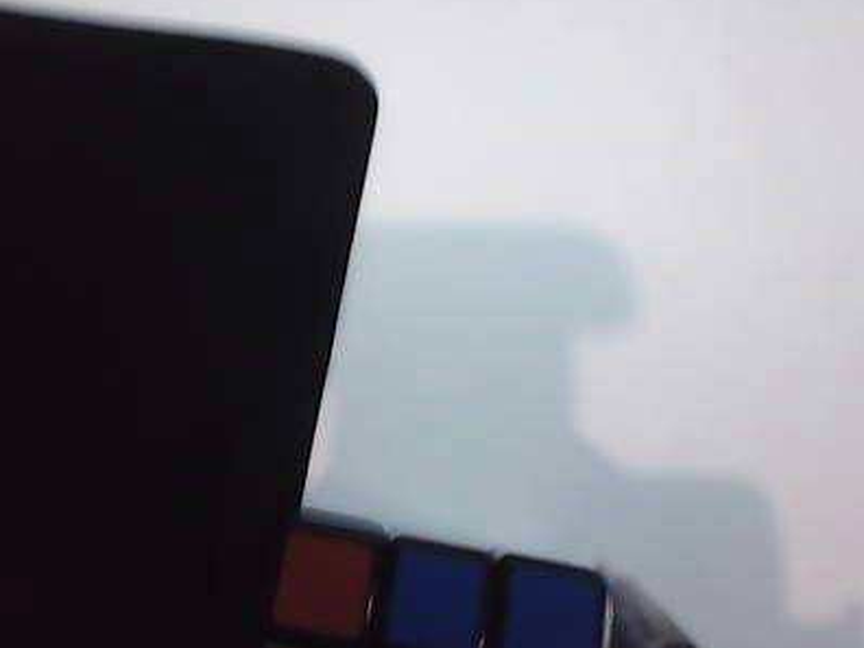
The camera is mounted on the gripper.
Prompt: How far is the cube seen at (433, 620) from where the picture was taken?
Response: 17.3 cm

Prompt: Give the vertical distance between the gripper's pointing direction and the cube seen at (433, 620) in the hand-mounted camera view.
Response: 7.2 cm down

Prompt: The cube seen at (433, 620) on the left side of the tool? Return a boolean.
Response: false

